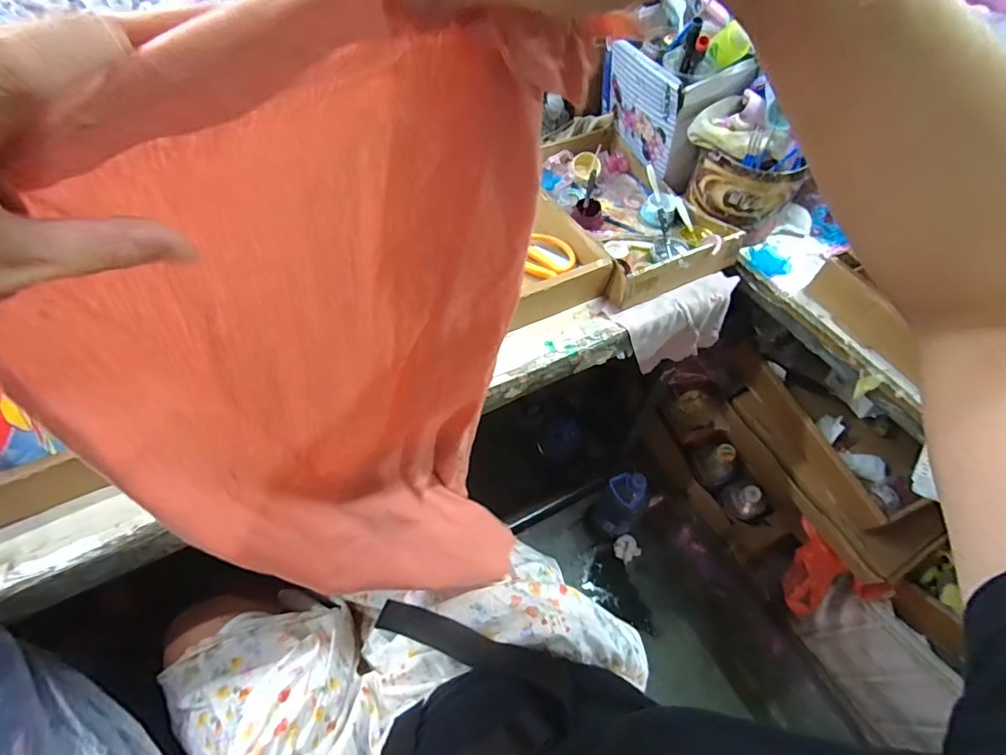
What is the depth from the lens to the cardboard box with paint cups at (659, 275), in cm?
68.0
